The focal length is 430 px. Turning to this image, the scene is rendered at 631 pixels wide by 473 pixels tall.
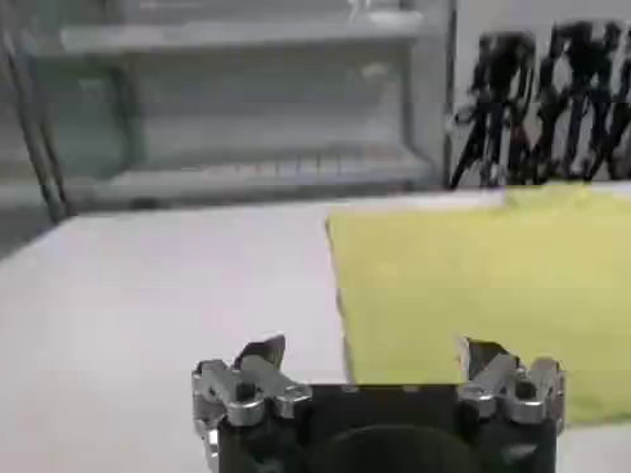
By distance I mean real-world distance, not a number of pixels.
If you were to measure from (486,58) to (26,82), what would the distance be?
1.19 m

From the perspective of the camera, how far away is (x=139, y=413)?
29.8 cm

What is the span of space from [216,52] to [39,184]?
2.141 feet

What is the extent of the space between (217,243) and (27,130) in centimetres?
72.4

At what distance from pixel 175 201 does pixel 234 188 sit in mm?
460

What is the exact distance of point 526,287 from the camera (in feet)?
1.33

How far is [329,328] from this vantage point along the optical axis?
0.37 metres

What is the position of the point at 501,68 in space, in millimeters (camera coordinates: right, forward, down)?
(529, 1168, -476)

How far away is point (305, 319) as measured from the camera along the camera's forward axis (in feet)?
1.27

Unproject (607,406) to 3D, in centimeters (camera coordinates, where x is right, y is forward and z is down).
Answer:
(19.0, 26.0, 11.1)

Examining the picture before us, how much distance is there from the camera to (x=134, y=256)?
0.55 meters

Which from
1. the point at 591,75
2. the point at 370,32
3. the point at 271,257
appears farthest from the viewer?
the point at 591,75

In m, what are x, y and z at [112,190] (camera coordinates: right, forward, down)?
(-0.535, 1.163, -0.120)

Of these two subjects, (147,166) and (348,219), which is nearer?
(348,219)

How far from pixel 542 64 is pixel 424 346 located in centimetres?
117.1

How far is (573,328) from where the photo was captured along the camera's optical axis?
33.8 cm

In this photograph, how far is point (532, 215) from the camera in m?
0.58

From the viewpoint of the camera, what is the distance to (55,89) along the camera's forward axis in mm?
1065

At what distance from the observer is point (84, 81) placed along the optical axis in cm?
120.8

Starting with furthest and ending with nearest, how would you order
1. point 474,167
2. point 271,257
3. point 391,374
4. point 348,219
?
point 474,167, point 348,219, point 271,257, point 391,374

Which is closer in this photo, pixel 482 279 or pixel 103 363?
pixel 103 363

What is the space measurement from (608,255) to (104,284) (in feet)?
1.85
